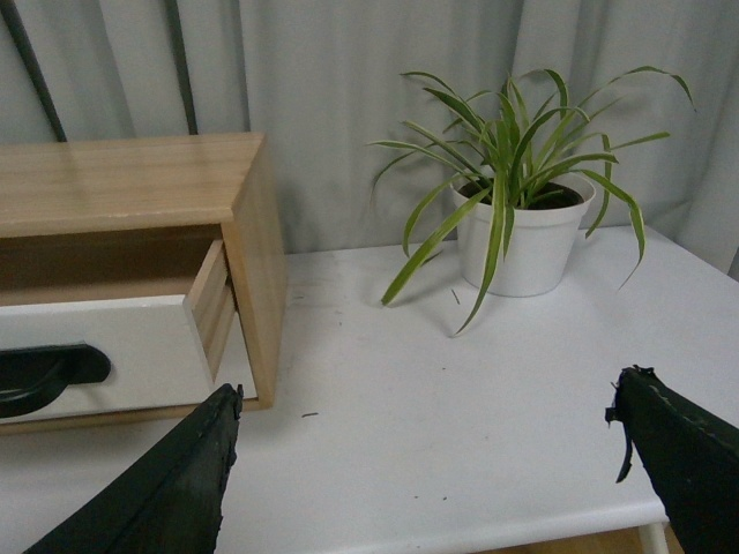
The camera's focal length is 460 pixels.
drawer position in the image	column 116, row 346
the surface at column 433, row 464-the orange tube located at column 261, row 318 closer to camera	no orange tube visible
